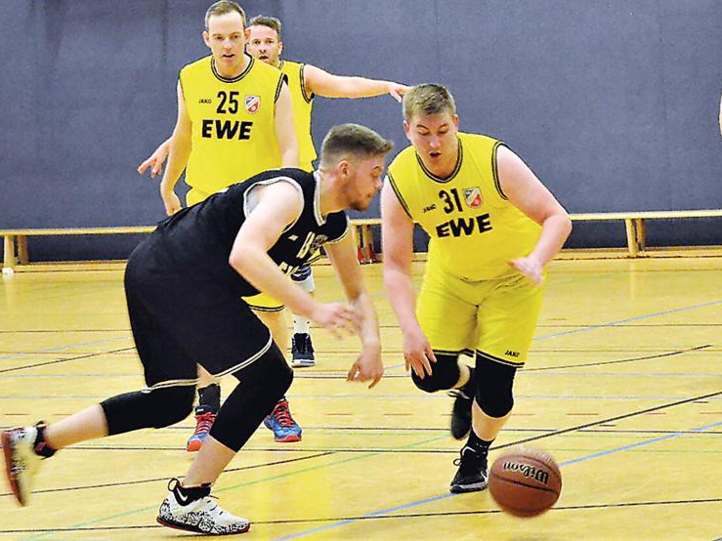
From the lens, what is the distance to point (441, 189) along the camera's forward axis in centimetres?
967

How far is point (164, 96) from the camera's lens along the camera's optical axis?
30830 millimetres

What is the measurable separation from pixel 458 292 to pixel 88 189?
2173 cm

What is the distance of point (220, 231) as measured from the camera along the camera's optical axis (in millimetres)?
9161

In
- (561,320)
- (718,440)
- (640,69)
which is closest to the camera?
(718,440)

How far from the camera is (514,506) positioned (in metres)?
8.74

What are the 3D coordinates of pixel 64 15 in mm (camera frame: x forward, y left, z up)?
(31603, 3491, 3013)

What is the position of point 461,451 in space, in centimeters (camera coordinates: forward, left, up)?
(994, -37, -67)

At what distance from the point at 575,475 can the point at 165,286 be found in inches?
73.1

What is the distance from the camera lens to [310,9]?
1172 inches

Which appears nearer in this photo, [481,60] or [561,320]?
[561,320]

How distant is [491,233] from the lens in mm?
9831

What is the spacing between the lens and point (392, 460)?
1087 cm

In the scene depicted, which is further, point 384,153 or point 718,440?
point 718,440

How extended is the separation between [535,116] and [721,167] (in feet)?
7.62

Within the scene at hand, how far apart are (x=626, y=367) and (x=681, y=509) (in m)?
5.98

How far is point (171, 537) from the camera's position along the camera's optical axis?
8.95 meters

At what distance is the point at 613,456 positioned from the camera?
34.5 ft

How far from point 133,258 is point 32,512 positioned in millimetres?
1026

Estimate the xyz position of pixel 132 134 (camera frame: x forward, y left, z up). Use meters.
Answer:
(31.22, 2.66, 1.59)

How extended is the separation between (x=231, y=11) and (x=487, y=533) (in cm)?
448

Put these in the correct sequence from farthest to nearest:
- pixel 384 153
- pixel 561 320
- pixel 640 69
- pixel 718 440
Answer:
pixel 640 69, pixel 561 320, pixel 718 440, pixel 384 153

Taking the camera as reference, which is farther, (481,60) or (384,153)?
(481,60)
